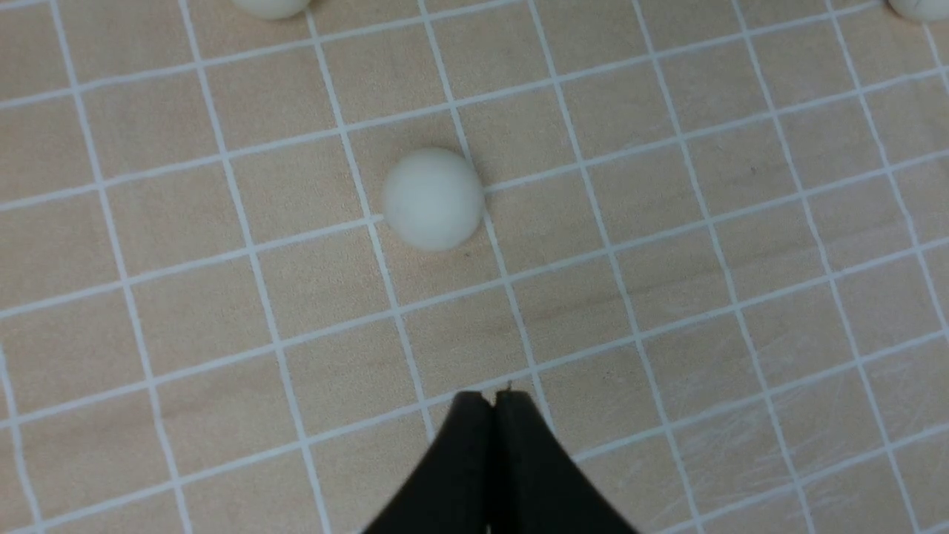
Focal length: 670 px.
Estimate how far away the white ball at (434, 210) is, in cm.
25.4
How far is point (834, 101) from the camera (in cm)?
31.8
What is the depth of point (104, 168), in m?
0.262
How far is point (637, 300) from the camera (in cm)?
28.9
